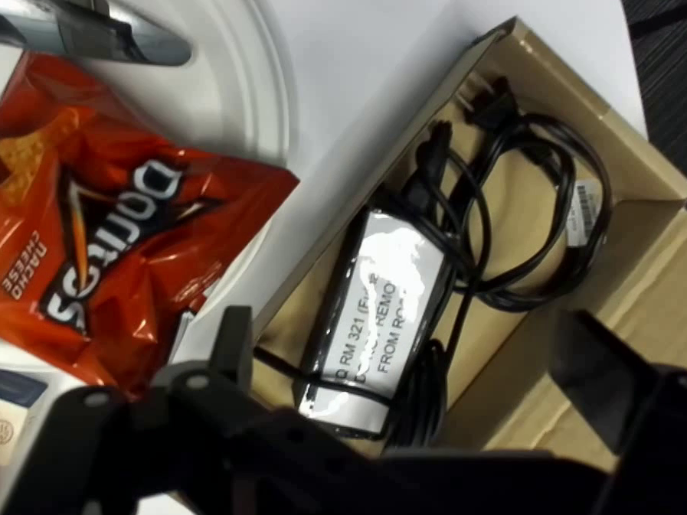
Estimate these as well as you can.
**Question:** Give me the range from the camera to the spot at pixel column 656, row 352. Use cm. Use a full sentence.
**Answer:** From the lens, the spot at pixel column 656, row 352 is about 29.6 cm away.

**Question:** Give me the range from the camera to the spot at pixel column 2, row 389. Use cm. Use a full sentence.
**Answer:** From the lens, the spot at pixel column 2, row 389 is about 25.0 cm away.

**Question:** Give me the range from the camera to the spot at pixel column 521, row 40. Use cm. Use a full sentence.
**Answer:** From the lens, the spot at pixel column 521, row 40 is about 25.6 cm away.

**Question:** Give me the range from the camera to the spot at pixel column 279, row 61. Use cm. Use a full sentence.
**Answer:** From the lens, the spot at pixel column 279, row 61 is about 27.8 cm away.

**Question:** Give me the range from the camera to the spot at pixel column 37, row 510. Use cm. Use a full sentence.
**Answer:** From the lens, the spot at pixel column 37, row 510 is about 7.7 cm away.

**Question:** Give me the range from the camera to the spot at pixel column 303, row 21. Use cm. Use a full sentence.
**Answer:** From the lens, the spot at pixel column 303, row 21 is about 27.8 cm away.

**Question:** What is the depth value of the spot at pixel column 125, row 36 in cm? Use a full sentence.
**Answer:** The photo places the spot at pixel column 125, row 36 at a depth of 24.8 cm.

